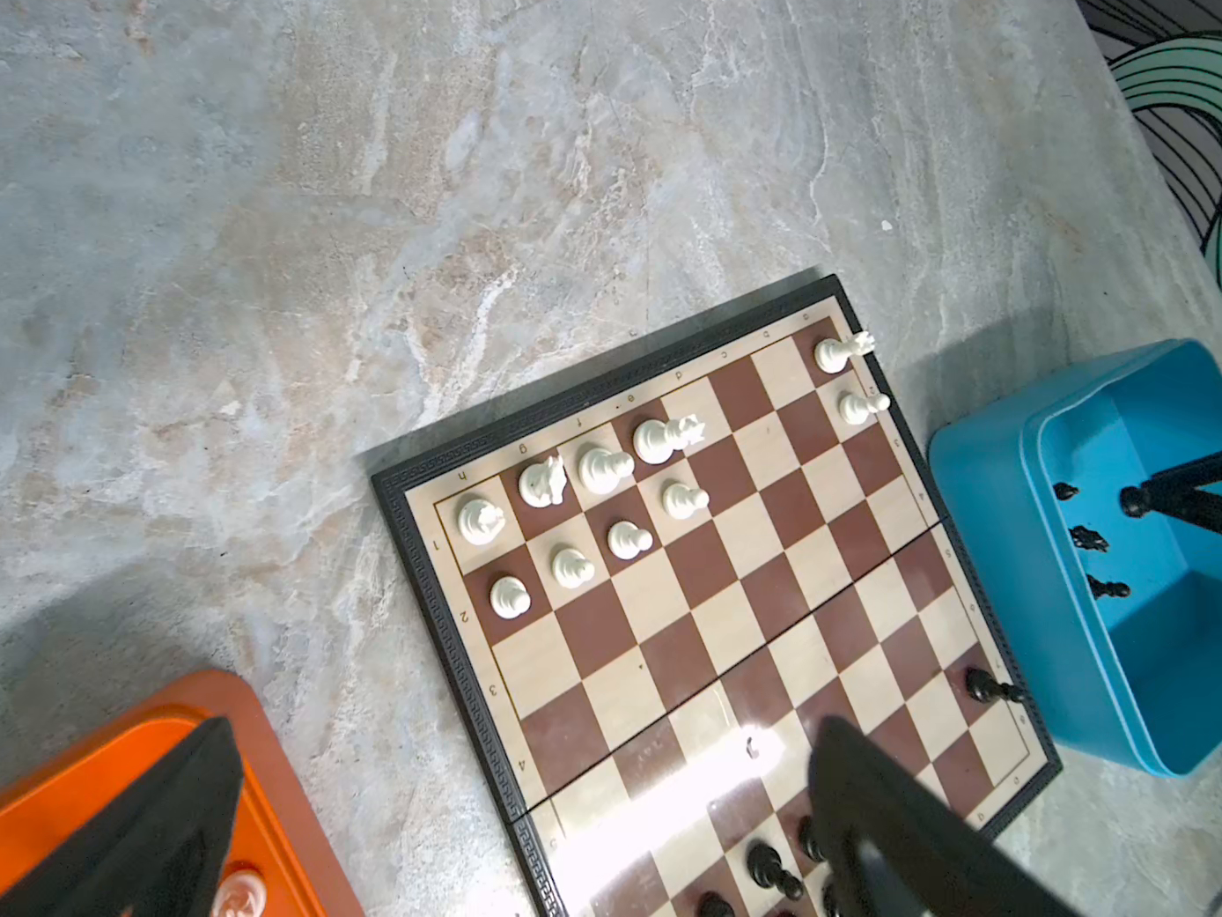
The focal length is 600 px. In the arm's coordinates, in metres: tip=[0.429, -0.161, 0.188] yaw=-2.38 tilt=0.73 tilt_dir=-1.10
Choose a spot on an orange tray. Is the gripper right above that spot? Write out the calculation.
Orange tray: at (298, 853)
Where the gripper would land: (416, 622)
Offset right in the image: about -0.040 m
Offset up in the image: about -0.060 m
Image right, in the arm's axes = (cos(yaw), sin(yaw)) = (cos(-2.38), sin(-2.38)) = (-0.724, -0.690)
Image up, in the arm's axes = (-sin(yaw), cos(yaw)) = (0.690, -0.724)
Move = offset right * image right + offset up * image up = -0.040 * (-0.724, -0.690) + (-0.060) * (0.690, -0.724) = (-0.012, 0.071) m
Target = tip + move = (0.429, -0.161) + (-0.012, 0.071) = (0.417, -0.090) m
Length of the move = sqrt((-0.012)^2 + 0.071^2) = 0.072 m
Lined up (within 0.02 m)? 0.072 >= 0.02, so no
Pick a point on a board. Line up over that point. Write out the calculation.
Board: at (650, 698)
Where the gripper would land: (416, 622)
Offset right in the image: about 0.105 m
Offset up in the image: about -0.032 m
Image right, in the arm's axes = (cos(yaw), sin(yaw)) = (cos(-2.38), sin(-2.38)) = (-0.724, -0.690)
Image up, in the arm's axes = (-sin(yaw), cos(yaw)) = (0.690, -0.724)
Move = offset right * image right + offset up * image up = 0.105 * (-0.724, -0.690) + (-0.032) * (0.690, -0.724) = (-0.098, -0.049) m
Target = tip + move = (0.429, -0.161) + (-0.098, -0.049) = (0.331, -0.210) m
Length of the move = sqrt((-0.098)^2 + (-0.049)^2) = 0.110 m
Lined up already (within 0.02 m)? 0.110 >= 0.02, so no
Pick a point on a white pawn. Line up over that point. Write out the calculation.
White pawn: at (837, 353)
Where the gripper would land: (416, 622)
Offset right in the image: about 0.224 m
Offset up in the image: about 0.128 m
Image right, in the arm's axes = (cos(yaw), sin(yaw)) = (cos(-2.38), sin(-2.38)) = (-0.724, -0.690)
Image up, in the arm's axes = (-sin(yaw), cos(yaw)) = (0.690, -0.724)
Move = offset right * image right + offset up * image up = 0.224 * (-0.724, -0.690) + 0.128 * (0.690, -0.724) = (-0.074, -0.247) m
Target = tip + move = (0.429, -0.161) + (-0.074, -0.247) = (0.355, -0.408) m
Length of the move = sqrt((-0.074)^2 + (-0.247)^2) = 0.258 m
Lined up already (within 0.02 m)? 0.258 >= 0.02, so no
